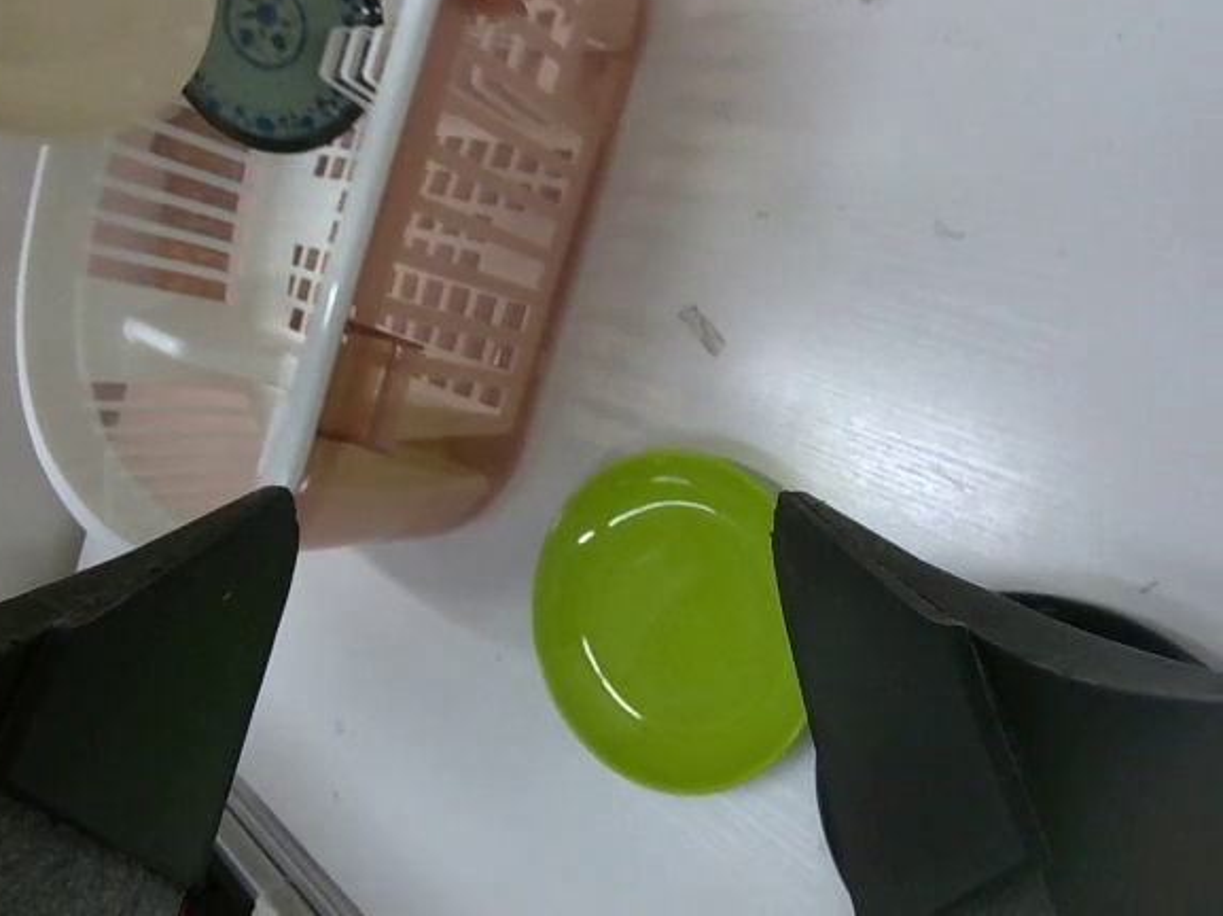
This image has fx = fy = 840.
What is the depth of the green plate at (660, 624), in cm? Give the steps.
Real size ~ 14.9 cm
Edge pixels: (639, 456), (685, 792)
Size in pixels = sqrt((685 - 639)**2 + (792 - 456)**2) = 339 px
Depth = focal length * real size / size in pixels = 840 * 14.9 / 339 = 36.9 cm
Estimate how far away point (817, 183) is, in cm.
37.4
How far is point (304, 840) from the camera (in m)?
0.524
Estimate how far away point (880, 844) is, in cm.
9.8
